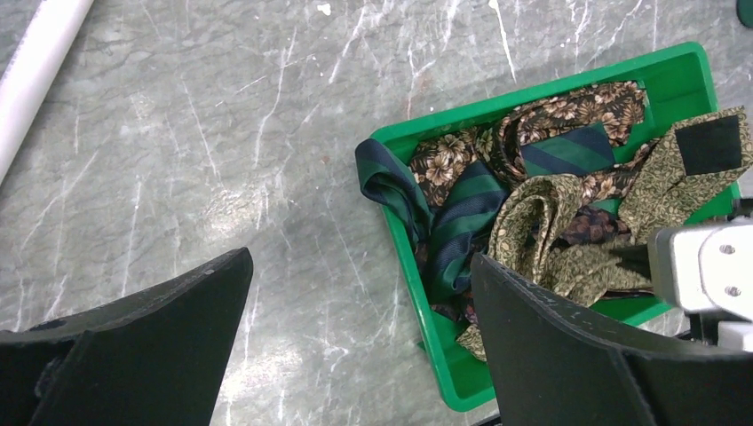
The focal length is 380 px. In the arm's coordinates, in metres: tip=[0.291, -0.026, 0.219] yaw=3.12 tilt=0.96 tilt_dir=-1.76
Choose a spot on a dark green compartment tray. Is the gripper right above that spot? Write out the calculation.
Dark green compartment tray: at (670, 71)
Spot straight below the gripper: (314, 245)
Offset right in the picture ≈ 0.365 m
Offset up in the picture ≈ 0.187 m
Picture right, in the arm's axes = (cos(yaw), sin(yaw)) = (cos(3.12), sin(3.12)) = (-1.000, 0.022)
Picture up, in the arm's axes = (-sin(yaw), cos(yaw)) = (-0.022, -1.000)
Move = offset right * picture right + offset up * picture up = 0.365 * (-1.000, 0.022) + 0.187 * (-0.022, -1.000) = (-0.369, -0.179) m
Goal = tip + move = (0.291, -0.026) + (-0.369, -0.179) = (-0.078, -0.205) m
Length of the move = sqrt((-0.369)^2 + (-0.179)^2) = 0.410 m
Lined up (within 0.02 m)? 0.410 >= 0.02, so no
